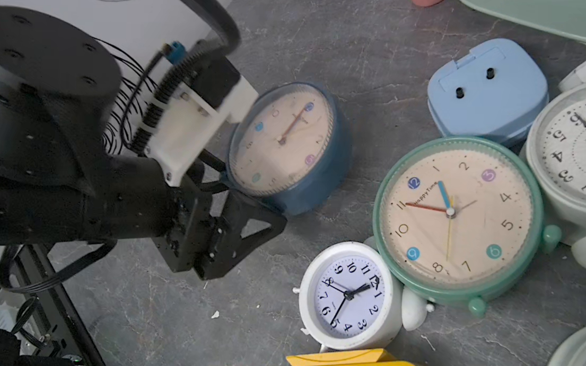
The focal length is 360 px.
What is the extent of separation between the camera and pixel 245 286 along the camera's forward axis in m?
0.394

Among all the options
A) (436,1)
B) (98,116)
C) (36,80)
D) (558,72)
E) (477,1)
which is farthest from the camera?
(436,1)

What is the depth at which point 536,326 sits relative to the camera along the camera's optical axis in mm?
238

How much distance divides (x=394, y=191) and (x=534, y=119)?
130 mm

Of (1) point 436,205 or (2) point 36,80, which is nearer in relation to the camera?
(2) point 36,80

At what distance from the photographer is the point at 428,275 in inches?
9.92

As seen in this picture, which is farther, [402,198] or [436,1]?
[436,1]

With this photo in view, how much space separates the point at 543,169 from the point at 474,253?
0.255ft

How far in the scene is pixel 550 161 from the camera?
9.70 inches

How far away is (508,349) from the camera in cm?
24.1

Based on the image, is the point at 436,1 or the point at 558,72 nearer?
the point at 558,72

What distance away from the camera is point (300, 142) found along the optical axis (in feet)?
1.098

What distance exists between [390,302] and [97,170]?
21.3 centimetres

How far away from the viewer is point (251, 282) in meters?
0.393

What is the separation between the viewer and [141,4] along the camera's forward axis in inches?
26.18

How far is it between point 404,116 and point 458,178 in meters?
0.129

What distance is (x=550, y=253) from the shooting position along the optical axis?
0.833 feet

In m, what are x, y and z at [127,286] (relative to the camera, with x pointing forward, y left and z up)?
(0.494, 0.217, -0.131)

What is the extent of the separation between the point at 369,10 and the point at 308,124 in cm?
24.0

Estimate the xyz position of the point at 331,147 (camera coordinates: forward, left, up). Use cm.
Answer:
(31.0, -3.5, 2.7)

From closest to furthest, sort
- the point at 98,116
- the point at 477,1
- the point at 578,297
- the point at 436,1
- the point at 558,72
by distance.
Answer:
the point at 98,116
the point at 578,297
the point at 558,72
the point at 477,1
the point at 436,1

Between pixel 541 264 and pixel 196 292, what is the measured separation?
1.178 feet

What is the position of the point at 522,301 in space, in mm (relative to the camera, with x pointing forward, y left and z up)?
(250, -179, -86)
